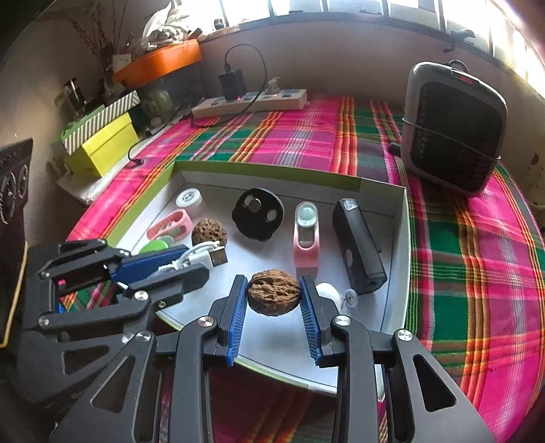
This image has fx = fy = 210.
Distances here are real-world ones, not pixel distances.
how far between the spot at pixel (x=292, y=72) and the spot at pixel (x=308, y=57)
It comes to 6.0 cm.
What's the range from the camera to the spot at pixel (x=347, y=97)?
It's about 38.7 cm away.
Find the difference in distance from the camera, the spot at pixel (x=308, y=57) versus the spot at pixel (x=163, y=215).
Roughly 15.5 cm farther from the camera.
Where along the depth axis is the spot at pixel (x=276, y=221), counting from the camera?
Somewhere near 16.1 cm.
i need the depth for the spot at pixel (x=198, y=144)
Close to 32.0 cm.
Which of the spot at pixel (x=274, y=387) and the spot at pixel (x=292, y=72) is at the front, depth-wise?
The spot at pixel (x=274, y=387) is closer.
